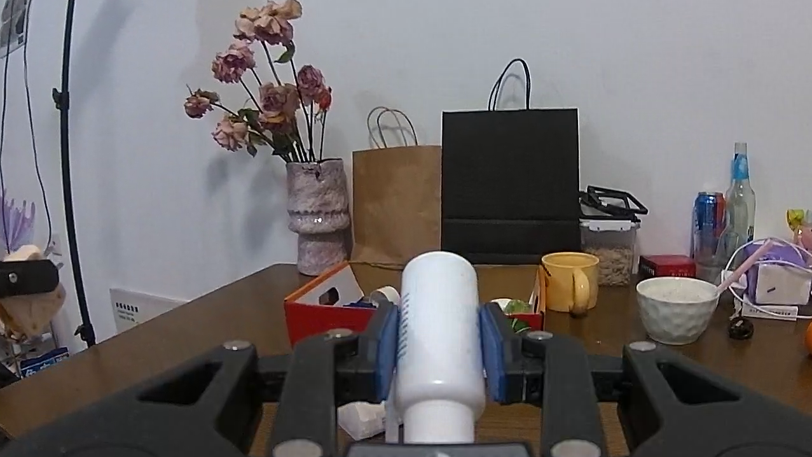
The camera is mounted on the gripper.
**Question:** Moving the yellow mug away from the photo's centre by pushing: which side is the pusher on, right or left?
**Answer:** left

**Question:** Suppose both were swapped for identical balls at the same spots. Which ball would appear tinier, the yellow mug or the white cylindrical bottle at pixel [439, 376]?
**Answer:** the yellow mug

